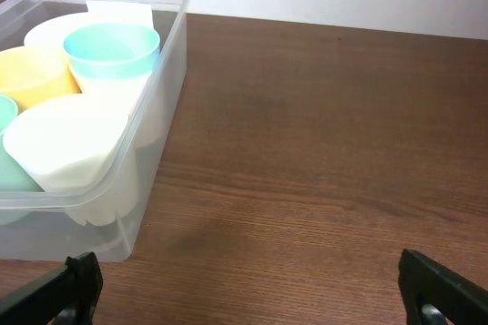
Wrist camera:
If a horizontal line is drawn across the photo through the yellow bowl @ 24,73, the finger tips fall below it.
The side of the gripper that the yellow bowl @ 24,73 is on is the left.
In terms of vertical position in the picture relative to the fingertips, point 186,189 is further up.
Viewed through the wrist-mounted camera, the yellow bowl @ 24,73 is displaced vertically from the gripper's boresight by 3.2cm up.
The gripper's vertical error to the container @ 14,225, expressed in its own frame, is 4.4cm down.
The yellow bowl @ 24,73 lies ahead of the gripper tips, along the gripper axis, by 20.5cm.
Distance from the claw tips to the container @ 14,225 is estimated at 17.2cm.
